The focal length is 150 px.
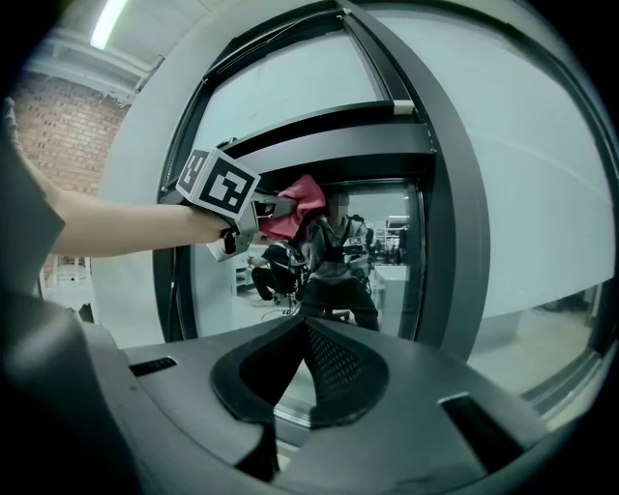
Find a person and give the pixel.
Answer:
(339, 260)

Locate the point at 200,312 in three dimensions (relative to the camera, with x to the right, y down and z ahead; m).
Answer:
(-0.568, 0.359, 0.624)

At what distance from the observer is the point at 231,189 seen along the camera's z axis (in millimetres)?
152

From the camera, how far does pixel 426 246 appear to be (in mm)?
214

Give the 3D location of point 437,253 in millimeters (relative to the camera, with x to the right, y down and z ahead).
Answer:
(195, 13, 176)

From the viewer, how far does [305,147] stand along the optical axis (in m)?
0.220

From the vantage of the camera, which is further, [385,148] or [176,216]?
[385,148]

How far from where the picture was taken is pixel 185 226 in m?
0.152

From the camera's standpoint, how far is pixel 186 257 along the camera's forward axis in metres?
0.566

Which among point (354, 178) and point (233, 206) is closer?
point (233, 206)

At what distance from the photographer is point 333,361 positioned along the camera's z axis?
7.0 centimetres

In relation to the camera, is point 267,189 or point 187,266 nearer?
point 267,189

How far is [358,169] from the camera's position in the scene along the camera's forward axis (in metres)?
0.228

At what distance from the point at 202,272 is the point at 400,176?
887mm

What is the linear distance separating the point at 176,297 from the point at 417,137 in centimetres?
92.1

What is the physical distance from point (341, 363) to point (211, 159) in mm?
203

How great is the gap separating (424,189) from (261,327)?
0.996 feet

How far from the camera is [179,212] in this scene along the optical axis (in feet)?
0.473
